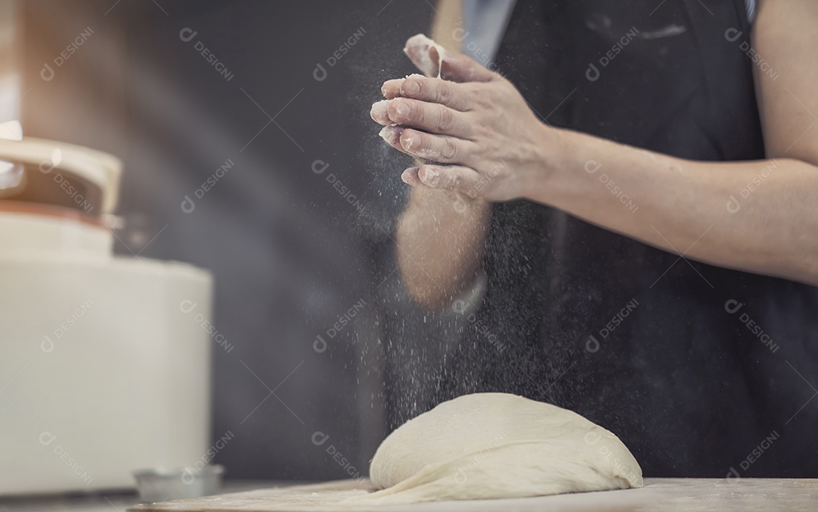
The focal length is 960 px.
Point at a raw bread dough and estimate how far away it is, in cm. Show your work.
Pixel: (499, 454)
Opposite edges: (374, 459), (629, 451)
Apparent span = sqrt((629 - 374)^2 + (459 - 451)^2) = 255 px
True span ≈ 24.0 cm
Distance from the camera = focal length * true span / apparent span = 960 * 24.0 / 255 = 90.4 cm
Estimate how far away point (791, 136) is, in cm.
106.8
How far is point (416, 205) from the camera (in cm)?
113.4
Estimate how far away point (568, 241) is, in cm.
119.4
